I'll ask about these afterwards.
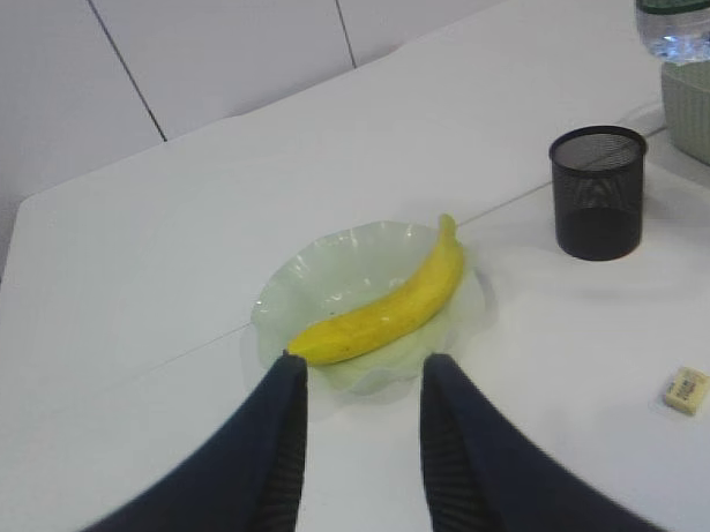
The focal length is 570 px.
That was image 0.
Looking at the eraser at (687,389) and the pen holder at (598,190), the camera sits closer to the eraser.
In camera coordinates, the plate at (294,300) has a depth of 575 millimeters.
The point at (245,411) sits 94 millimeters from the camera.
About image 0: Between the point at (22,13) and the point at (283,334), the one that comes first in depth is the point at (283,334).
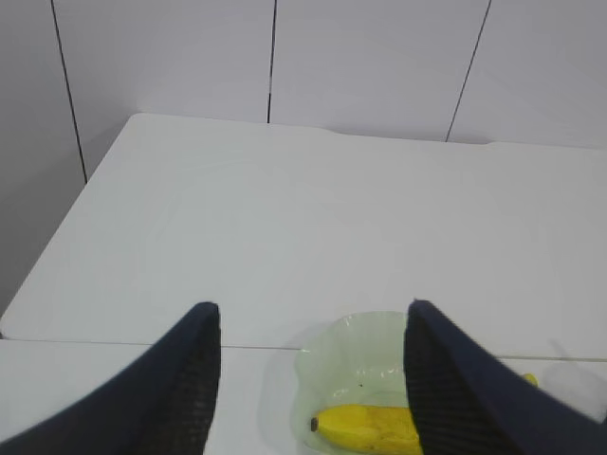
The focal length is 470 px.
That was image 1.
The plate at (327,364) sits 467 millimeters from the camera.
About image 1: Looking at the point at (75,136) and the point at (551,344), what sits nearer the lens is the point at (551,344).
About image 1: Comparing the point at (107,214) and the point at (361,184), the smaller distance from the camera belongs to the point at (107,214).
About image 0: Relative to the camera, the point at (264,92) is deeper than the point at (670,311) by 587 millimeters.
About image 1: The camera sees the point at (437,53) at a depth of 908 millimeters.
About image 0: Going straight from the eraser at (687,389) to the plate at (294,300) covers 344 millimeters.
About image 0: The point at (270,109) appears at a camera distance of 1046 millimeters.
